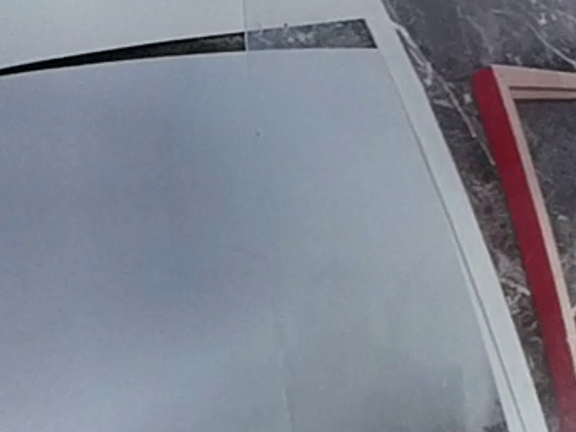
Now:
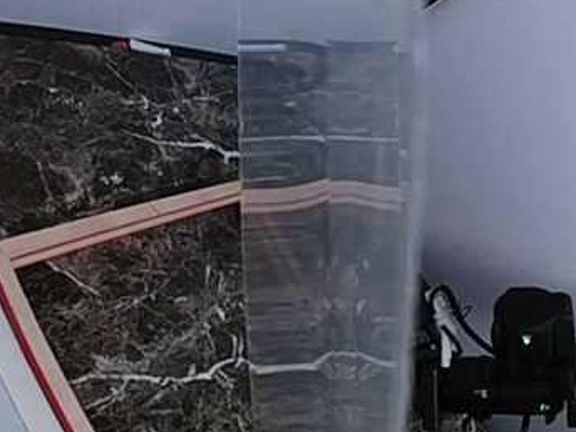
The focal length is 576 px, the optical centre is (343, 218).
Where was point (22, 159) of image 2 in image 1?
out of view
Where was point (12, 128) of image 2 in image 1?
out of view
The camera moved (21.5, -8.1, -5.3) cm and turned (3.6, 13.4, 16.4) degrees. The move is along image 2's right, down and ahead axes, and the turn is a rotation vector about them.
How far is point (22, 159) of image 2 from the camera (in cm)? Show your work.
In image 1: out of view, so can't triangulate
Depth ≈ 44.1 cm
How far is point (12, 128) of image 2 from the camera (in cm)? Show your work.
In image 1: out of view, so can't triangulate
Depth ≈ 44.5 cm
